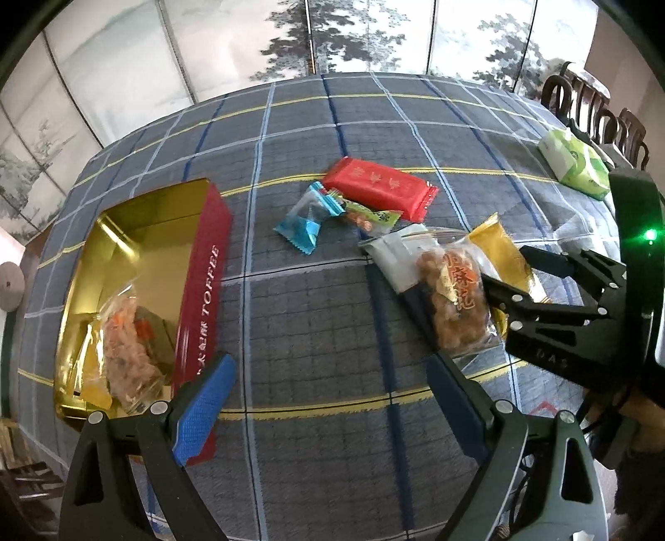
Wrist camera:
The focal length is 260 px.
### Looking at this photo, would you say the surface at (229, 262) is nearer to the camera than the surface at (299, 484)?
no

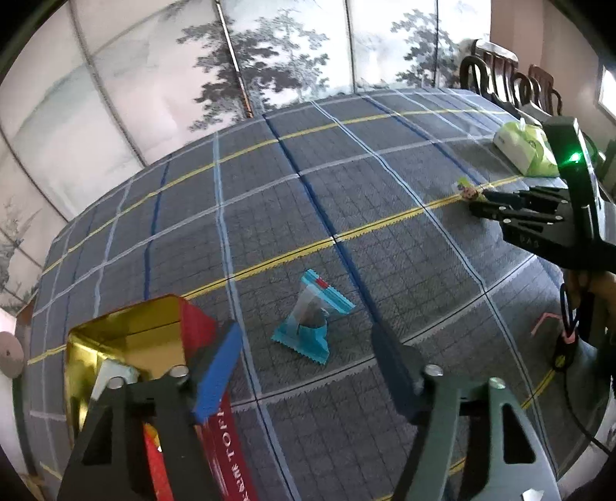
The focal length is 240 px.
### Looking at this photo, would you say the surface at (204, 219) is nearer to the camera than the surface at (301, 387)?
no

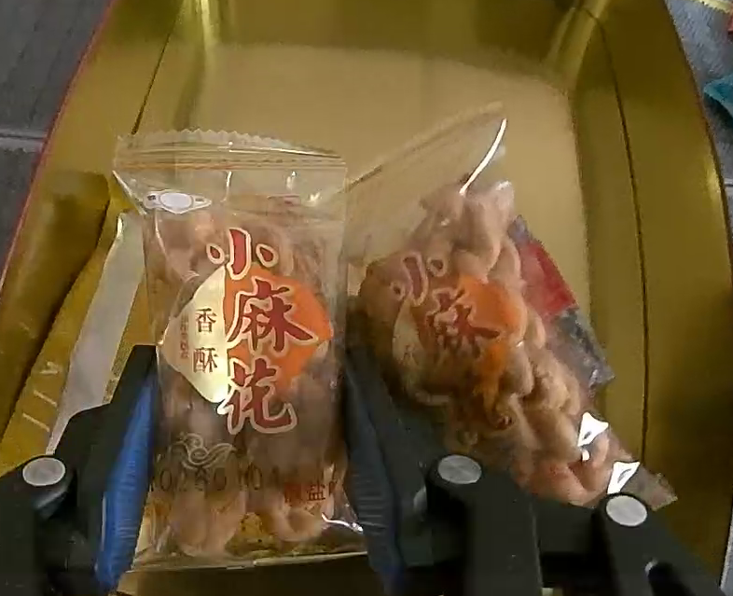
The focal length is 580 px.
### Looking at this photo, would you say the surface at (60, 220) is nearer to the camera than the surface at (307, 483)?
no

